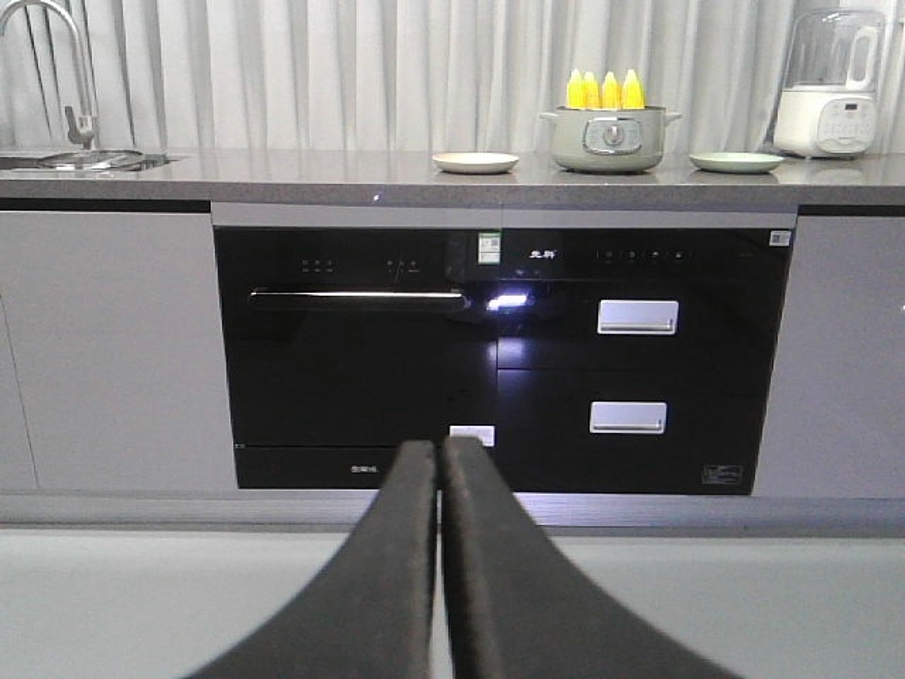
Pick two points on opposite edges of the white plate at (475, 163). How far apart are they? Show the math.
Physical span ≈ 17.2 cm
Opposite edges: (436, 163), (515, 163)
Span in the image = 515 - 436 = 79 px
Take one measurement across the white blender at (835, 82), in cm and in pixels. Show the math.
Physical span ≈ 22.1 cm
Opposite edges: (785, 79), (875, 86)
Span in the image = sqrt((875 - 785)^2 + (86 - 79)^2) = 90 px
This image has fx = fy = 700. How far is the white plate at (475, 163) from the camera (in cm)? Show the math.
Distance from the camera = focal length * physical span / span in the image = 700 * 17.2 / 79 = 152.4 cm
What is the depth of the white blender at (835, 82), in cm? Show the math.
Distance from the camera = focal length * physical span / span in the image = 700 * 22.1 / 90 = 171.9 cm
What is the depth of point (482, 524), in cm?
8.7
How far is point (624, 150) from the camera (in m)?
1.45
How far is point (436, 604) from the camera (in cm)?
10.3
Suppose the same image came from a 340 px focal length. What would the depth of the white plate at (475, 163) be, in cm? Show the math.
Distance from the camera = focal length * physical span / span in the image = 340 * 17.2 / 79 = 74.0 cm
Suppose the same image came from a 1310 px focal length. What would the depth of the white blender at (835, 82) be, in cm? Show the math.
Distance from the camera = focal length * physical span / span in the image = 1310 * 22.1 / 90 = 321.7 cm
